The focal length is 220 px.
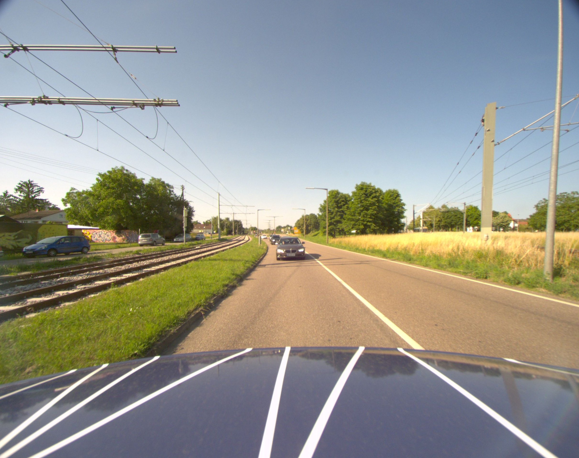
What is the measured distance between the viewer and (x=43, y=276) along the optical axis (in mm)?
8825

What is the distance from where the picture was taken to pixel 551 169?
5582mm

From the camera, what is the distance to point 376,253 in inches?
590

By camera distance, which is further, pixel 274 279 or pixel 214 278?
pixel 274 279

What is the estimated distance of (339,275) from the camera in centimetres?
823

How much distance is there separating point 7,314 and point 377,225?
1638 inches

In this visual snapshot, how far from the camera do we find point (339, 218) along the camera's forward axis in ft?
151

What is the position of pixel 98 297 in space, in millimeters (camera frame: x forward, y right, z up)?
(5869, -5219, -1868)

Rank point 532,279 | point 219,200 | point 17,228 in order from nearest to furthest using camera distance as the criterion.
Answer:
point 532,279, point 17,228, point 219,200

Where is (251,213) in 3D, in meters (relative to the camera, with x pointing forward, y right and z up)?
(47.59, -8.35, 3.20)

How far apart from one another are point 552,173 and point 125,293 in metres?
11.0

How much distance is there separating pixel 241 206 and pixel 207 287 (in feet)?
140

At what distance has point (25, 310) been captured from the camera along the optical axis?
498 centimetres

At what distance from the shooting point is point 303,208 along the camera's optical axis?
64.4 meters

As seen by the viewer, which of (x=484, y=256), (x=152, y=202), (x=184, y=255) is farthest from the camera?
(x=152, y=202)

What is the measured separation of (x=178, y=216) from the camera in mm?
44938

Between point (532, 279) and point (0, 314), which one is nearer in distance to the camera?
point (0, 314)

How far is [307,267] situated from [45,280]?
1085 cm

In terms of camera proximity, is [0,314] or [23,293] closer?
[0,314]

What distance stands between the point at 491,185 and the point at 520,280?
263 inches

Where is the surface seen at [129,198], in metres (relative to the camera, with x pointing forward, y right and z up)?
(37.80, -27.69, 5.15)

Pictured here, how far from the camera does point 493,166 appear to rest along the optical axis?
33.6 ft

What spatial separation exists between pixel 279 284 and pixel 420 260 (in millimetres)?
7270
